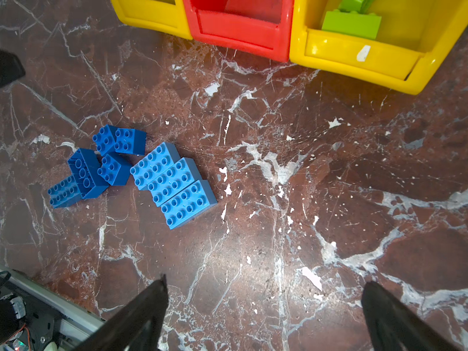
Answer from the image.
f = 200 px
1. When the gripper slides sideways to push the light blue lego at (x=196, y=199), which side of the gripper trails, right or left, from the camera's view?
right
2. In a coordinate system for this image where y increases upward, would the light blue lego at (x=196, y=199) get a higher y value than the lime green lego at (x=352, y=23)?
no
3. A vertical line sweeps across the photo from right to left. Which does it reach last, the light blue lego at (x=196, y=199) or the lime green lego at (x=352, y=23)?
the light blue lego
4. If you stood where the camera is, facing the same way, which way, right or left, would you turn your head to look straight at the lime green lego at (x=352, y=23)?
right
